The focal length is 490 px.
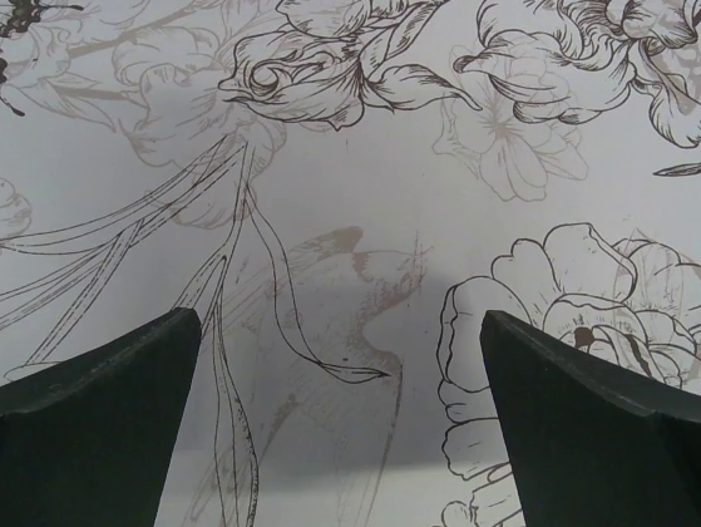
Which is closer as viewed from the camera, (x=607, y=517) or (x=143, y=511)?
(x=607, y=517)

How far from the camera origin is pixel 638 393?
83mm

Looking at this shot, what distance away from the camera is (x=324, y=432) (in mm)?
157

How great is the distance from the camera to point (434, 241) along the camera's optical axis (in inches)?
6.66

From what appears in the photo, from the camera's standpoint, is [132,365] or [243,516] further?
[243,516]

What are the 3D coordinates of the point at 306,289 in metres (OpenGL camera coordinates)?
(-0.015, -0.009, -0.165)

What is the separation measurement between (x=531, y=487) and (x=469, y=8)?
0.165 metres

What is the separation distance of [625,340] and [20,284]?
0.670ft

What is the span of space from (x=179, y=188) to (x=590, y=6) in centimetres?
16.8

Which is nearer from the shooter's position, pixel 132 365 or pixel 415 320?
pixel 132 365

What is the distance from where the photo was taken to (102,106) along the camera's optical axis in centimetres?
17.3

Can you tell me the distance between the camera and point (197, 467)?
15.4 centimetres

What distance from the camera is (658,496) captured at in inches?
2.65

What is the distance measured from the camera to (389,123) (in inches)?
6.93

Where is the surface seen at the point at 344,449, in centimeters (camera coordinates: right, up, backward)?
(-0.2, -5.9, -15.7)

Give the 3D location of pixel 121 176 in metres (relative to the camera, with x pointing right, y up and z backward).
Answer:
(-0.080, 0.030, -0.169)

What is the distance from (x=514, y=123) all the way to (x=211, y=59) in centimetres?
11.3

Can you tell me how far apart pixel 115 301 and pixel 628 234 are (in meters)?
0.178

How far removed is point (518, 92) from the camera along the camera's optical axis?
0.180 meters

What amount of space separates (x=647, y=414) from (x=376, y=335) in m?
0.098

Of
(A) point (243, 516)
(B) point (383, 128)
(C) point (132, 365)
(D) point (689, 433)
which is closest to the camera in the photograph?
(D) point (689, 433)

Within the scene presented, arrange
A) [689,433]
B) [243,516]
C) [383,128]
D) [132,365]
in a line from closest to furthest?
1. [689,433]
2. [132,365]
3. [243,516]
4. [383,128]

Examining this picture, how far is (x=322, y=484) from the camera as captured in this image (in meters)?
0.155
